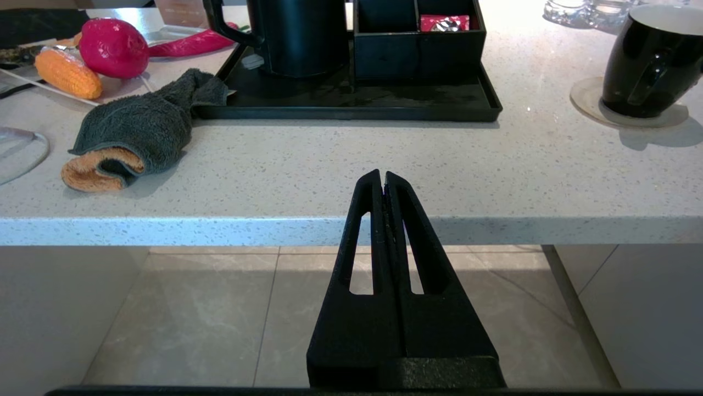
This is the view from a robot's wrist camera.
| nearest pick (the surface at <626, 307>, the surface at <157, 165>) | the surface at <157, 165> |
| the surface at <93, 203> observed depth | 34.0 cm |
| the surface at <414, 151> distance from viewpoint | 38.3 cm |
| dist the surface at <634, 357> to the surface at <626, 307> | 13.3 cm |
| Euclidean distance the surface at <93, 203> to the surface at <49, 172> | 8.5 cm |
| the surface at <114, 236> to the surface at <157, 165> dist | 8.0 cm |
| measured depth of the surface at <634, 357> | 97.9 cm |
| depth at the surface at <49, 172> | 37.3 cm |
